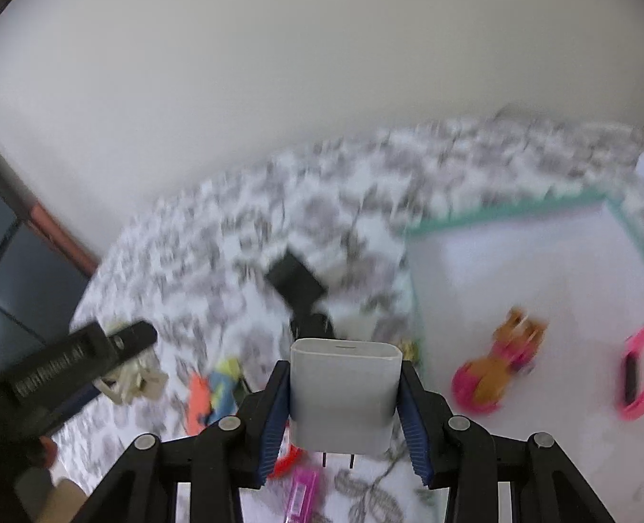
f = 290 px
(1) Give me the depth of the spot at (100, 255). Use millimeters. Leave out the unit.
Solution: 1176
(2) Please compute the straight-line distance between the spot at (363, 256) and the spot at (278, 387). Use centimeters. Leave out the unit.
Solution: 21.4
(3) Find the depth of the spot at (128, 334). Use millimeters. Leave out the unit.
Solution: 133
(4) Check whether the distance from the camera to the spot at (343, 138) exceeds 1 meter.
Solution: No.
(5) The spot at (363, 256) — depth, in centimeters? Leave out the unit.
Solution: 29.4
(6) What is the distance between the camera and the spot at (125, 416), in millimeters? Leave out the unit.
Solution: 293
